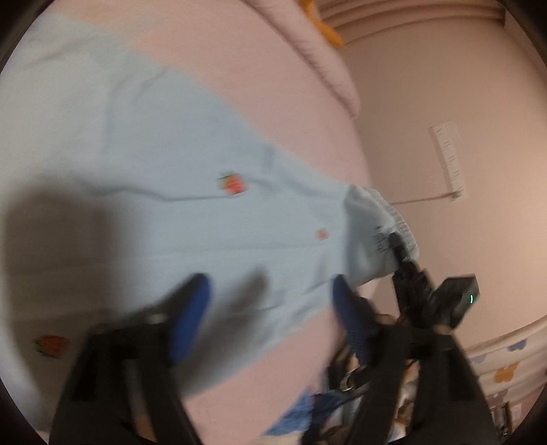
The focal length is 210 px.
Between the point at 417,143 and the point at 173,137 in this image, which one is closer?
the point at 173,137

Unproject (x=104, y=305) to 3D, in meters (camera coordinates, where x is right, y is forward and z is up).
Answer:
(-0.076, 0.068, -0.036)

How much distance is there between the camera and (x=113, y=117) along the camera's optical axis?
77 millimetres

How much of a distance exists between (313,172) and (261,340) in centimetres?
19.5

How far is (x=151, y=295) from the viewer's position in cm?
9.0

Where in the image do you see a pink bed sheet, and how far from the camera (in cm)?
[259, 68], 20.6 cm

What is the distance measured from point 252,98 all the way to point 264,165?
0.08m

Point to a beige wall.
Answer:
(444, 85)

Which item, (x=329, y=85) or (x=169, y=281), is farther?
(x=329, y=85)

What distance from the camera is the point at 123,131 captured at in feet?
0.27

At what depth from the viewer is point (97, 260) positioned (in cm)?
7.0

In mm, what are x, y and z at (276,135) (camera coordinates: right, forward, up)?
(5, 209, 96)

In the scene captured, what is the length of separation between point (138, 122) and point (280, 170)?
135mm

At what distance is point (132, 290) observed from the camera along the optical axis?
0.08 meters

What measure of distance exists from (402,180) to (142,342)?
109.1 cm

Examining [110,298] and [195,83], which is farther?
[195,83]

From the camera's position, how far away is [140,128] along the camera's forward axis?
92 millimetres

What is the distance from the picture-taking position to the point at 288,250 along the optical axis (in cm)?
19.1

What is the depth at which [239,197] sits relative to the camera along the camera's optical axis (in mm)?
154
